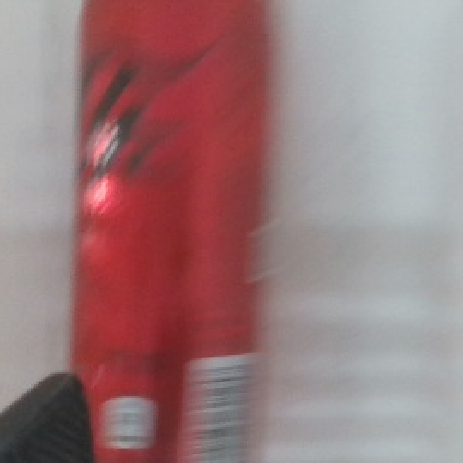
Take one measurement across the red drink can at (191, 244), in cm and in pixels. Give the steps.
Physical size: about 4.8 cm
Edge pixels: (78, 241), (258, 247)
Size in the image = sqrt((258 - 78)^2 + (247 - 241)^2) = 180 px
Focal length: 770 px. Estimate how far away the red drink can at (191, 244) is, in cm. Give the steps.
Depth = focal length * physical size / size in the image = 770 * 4.8 / 180 = 20.5 cm
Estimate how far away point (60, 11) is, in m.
0.25
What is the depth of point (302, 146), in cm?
26.2
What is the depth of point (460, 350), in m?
0.27
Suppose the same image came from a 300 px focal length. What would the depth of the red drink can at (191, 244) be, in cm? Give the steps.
Depth = focal length * physical size / size in the image = 300 * 4.8 / 180 = 8.0 cm
